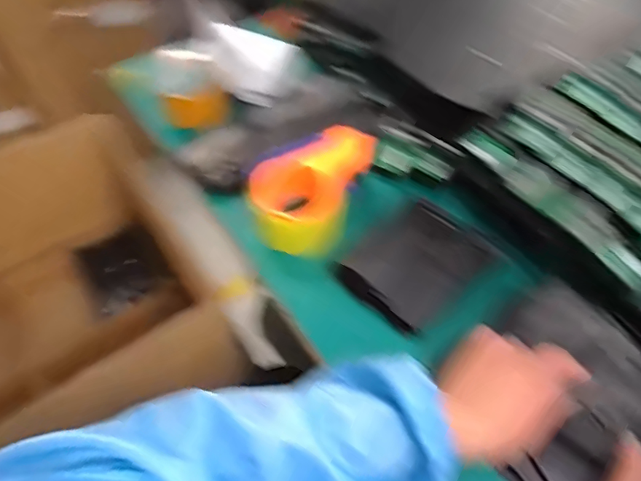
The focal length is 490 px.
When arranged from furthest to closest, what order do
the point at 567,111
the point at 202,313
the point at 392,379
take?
the point at 567,111
the point at 202,313
the point at 392,379

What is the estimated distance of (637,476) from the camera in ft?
1.313

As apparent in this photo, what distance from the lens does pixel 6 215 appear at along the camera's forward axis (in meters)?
0.797

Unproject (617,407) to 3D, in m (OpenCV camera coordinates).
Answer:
(0.289, 0.163, 0.476)

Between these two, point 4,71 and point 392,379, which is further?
point 4,71

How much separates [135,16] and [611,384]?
148.4 cm

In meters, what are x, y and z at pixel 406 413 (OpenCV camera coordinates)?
(0.074, 0.149, 0.422)

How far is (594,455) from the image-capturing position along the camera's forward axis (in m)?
0.455

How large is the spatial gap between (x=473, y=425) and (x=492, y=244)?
0.213m

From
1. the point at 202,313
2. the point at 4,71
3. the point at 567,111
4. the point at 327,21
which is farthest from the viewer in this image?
the point at 4,71

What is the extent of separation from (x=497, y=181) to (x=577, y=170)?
0.094 metres

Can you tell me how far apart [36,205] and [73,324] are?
0.226 m

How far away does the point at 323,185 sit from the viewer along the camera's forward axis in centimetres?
56.3

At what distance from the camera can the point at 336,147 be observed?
577mm

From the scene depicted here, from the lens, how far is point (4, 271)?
0.830 metres

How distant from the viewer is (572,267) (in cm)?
50.1

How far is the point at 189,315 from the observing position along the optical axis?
53.3 cm

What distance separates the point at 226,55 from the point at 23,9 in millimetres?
885

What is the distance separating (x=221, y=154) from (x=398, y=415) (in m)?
0.374

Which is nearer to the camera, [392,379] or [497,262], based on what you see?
[392,379]

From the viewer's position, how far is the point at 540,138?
0.588 metres

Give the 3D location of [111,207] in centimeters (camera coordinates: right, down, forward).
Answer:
(-37.0, -5.9, 86.8)

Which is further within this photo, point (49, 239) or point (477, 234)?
point (49, 239)
